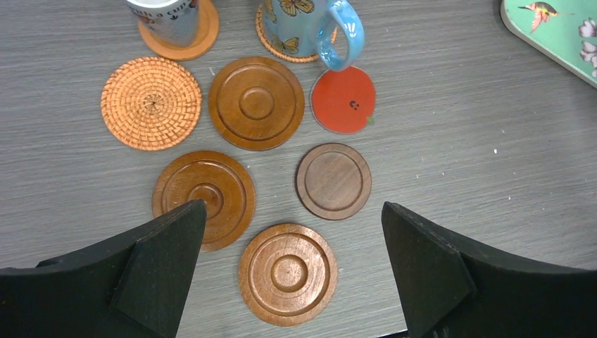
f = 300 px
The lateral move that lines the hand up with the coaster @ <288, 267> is 0.7 centimetres left.
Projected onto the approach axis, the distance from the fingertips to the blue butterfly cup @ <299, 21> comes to 21.0 centimetres.
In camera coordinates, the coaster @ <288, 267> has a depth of 33.5 centimetres.
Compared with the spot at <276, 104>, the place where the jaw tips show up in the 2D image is lower.
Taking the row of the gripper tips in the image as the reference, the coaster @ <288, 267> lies below it.
